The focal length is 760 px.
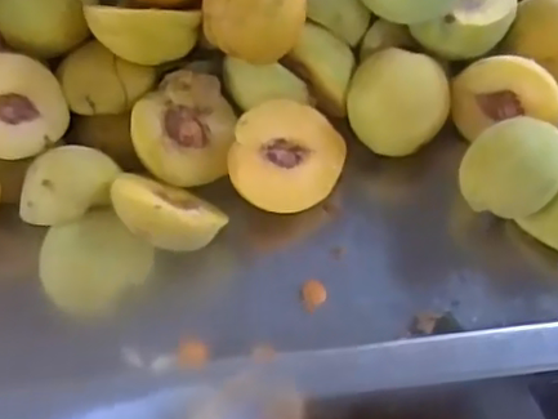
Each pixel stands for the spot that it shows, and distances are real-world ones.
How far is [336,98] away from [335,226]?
0.240 feet

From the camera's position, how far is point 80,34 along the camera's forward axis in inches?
17.14

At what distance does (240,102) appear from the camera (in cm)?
43.2

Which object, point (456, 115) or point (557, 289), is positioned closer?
point (557, 289)

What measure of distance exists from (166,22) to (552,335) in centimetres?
25.0

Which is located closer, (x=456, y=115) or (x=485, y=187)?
(x=485, y=187)

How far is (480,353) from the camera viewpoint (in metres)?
0.322

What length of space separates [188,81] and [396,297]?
0.546ft

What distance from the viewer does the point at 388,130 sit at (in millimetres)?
419

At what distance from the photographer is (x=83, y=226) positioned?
40.2cm

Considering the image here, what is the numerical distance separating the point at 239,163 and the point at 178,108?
1.93 inches

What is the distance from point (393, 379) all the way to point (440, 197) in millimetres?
136

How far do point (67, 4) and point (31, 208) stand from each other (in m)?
0.119

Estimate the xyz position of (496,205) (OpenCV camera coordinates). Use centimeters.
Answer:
(11.2, -0.2, 39.1)

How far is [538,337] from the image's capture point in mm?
320

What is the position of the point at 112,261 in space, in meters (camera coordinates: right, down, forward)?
(-0.088, 0.027, 0.401)

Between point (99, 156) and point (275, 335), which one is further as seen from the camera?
point (99, 156)

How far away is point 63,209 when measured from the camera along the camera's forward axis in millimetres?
398

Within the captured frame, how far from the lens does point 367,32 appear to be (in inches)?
17.36

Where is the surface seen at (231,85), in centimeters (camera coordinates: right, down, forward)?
(-2.7, -7.1, 43.3)

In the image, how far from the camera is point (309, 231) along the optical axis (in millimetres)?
418
